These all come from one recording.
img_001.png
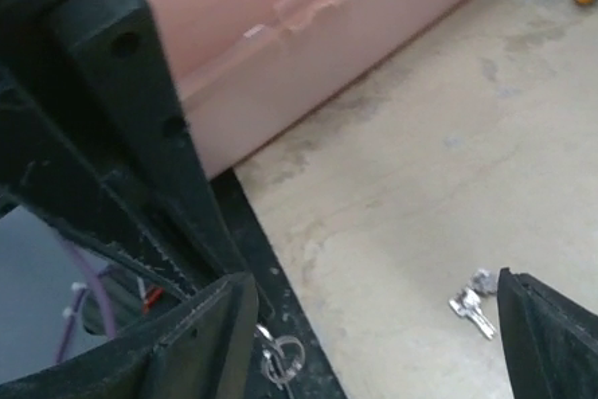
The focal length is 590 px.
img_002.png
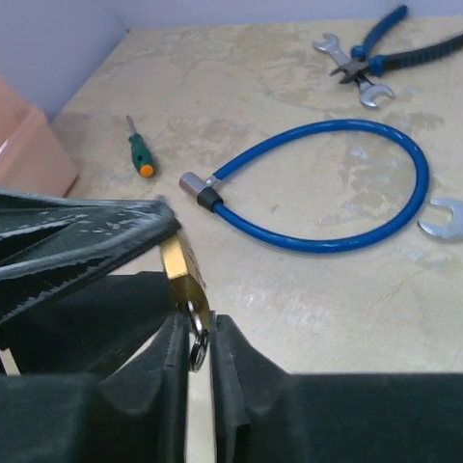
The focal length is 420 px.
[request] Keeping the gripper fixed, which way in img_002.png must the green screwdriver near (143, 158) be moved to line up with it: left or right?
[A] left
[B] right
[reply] B
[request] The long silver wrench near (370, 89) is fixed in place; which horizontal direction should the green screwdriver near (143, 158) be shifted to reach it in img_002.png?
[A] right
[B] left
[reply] A
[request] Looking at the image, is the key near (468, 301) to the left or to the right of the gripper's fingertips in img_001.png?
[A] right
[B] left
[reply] A
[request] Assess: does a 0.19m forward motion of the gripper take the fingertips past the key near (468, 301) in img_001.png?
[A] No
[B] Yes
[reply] B
